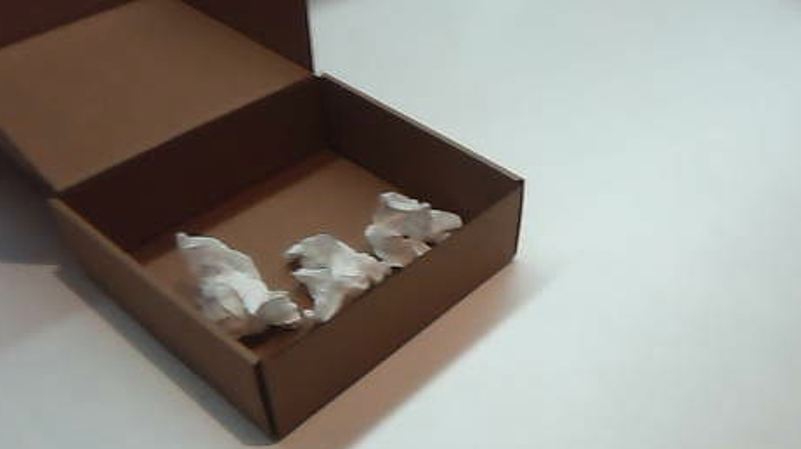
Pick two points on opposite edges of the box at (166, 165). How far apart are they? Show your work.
Real size ≈ 22.4 cm
Opposite edges: (82, 262), (305, 6)
Size in pixels = √((305 − 82)² + (262 − 6)²) = 340 px
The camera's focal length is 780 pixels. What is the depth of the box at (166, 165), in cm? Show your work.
Depth = focal length × real size / size in pixels = 780 × 22.4 / 340 = 51.4 cm
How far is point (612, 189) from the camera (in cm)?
57.7
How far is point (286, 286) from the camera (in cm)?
49.0
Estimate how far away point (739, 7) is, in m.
0.796
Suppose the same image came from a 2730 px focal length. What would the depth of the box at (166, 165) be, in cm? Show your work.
Depth = focal length × real size / size in pixels = 2730 × 22.4 / 340 = 179.9 cm
